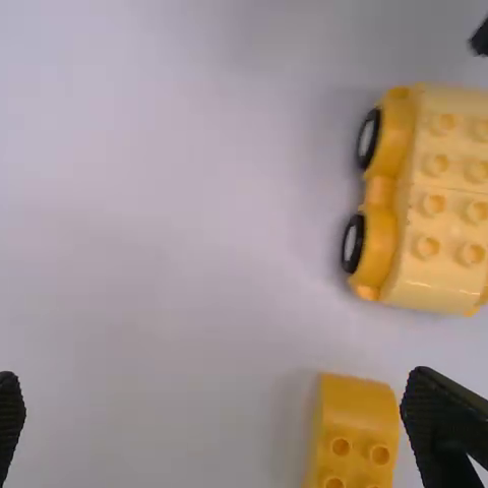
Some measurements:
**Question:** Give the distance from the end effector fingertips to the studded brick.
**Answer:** 3.9 inches

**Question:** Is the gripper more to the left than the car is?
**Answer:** Yep

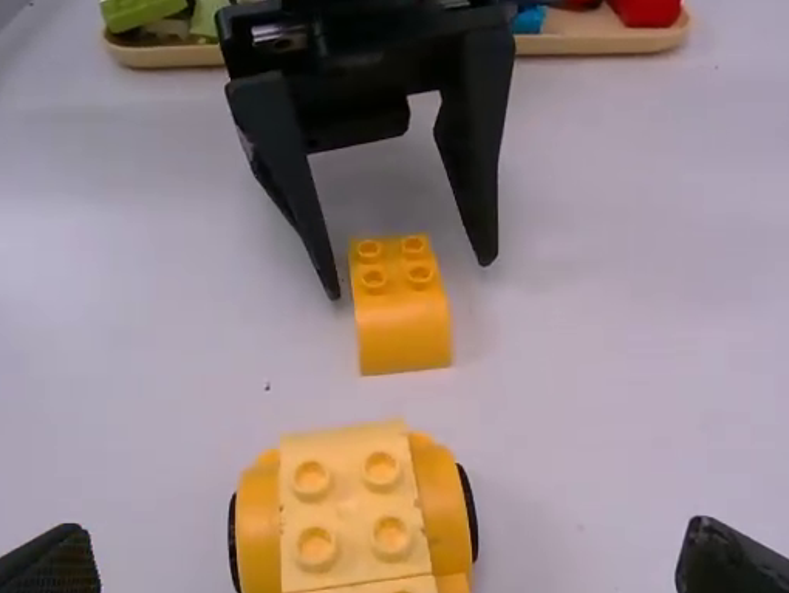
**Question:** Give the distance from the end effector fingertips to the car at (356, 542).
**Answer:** 1.5 inches

